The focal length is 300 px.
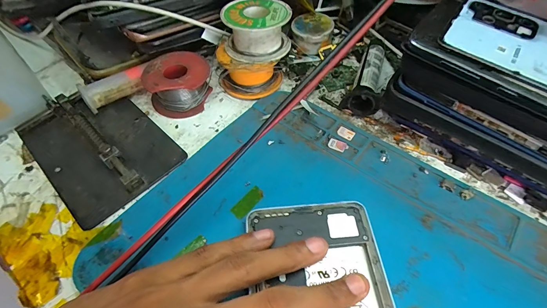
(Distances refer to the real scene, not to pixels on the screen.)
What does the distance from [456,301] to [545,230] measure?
0.077m

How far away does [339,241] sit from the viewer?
0.171 meters

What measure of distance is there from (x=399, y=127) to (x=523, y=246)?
0.344 feet

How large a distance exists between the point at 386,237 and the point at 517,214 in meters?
0.085

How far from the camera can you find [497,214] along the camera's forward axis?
0.611 ft

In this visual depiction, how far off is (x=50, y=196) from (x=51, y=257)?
0.044 meters

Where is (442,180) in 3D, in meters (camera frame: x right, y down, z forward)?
(0.113, 0.018, 0.201)

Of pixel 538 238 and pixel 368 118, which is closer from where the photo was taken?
pixel 538 238

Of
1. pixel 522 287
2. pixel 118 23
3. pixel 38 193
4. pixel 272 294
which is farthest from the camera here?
pixel 118 23

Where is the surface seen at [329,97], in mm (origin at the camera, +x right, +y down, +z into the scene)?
(47, -48, 255)

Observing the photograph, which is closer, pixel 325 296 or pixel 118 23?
pixel 325 296

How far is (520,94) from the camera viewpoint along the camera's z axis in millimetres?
159

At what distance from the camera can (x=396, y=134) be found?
22.8 cm

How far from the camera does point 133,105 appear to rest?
0.812 feet

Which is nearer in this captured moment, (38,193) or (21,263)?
(21,263)

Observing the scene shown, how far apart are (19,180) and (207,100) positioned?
14.2cm

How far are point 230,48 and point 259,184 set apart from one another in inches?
4.59

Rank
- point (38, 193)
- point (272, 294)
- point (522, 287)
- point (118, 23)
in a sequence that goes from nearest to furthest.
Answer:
point (272, 294) → point (522, 287) → point (38, 193) → point (118, 23)

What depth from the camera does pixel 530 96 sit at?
0.157 meters

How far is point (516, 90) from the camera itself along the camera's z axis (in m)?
0.159

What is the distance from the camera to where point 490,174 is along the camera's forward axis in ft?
0.667

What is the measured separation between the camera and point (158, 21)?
24.7 centimetres

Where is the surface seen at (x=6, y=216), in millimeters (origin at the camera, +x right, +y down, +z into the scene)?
(-172, 40, 194)
